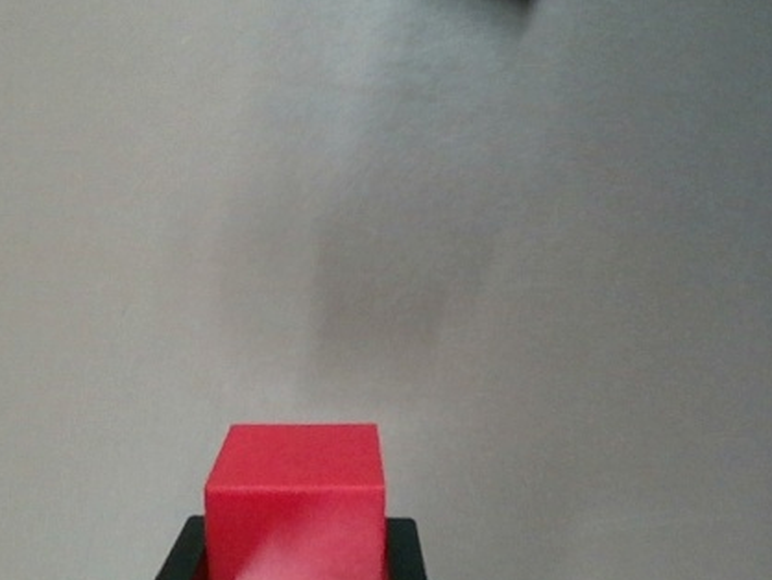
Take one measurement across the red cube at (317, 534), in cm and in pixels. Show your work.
Real span ≈ 3.5 cm
Opposite edges: (204, 534), (386, 534)
Span in the image = 386 - 204 = 182 px
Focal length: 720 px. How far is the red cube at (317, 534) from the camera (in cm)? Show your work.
Distance = focal length · real span / span in the image = 720 · 3.5 / 182 = 13.8 cm
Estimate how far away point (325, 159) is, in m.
0.236
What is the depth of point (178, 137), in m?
0.239
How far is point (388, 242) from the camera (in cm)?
23.5
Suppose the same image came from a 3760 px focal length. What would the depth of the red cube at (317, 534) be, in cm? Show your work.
Distance = focal length · real span / span in the image = 3760 · 3.5 / 182 = 72.3 cm
